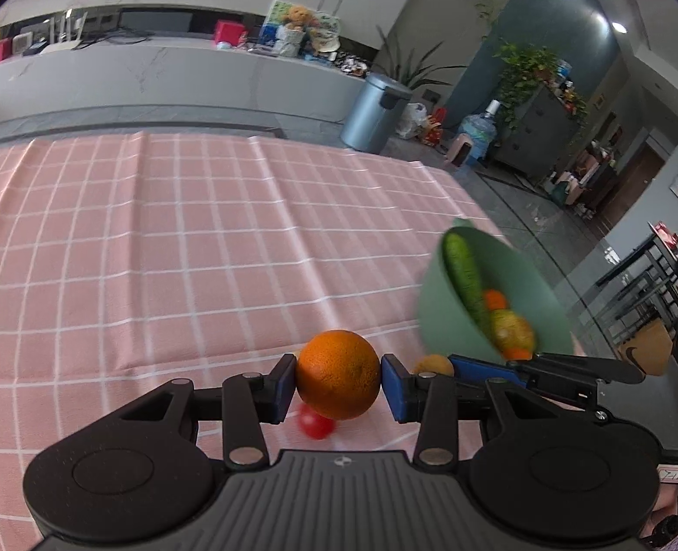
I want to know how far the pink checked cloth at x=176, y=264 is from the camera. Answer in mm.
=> Approximately 255 mm
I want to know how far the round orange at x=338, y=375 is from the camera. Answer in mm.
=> Approximately 125 mm
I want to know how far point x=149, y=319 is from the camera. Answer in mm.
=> Approximately 212 mm
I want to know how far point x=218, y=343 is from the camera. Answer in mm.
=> Approximately 226 mm
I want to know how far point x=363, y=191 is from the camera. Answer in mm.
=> Approximately 456 mm
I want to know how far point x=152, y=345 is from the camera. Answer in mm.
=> Approximately 201 mm
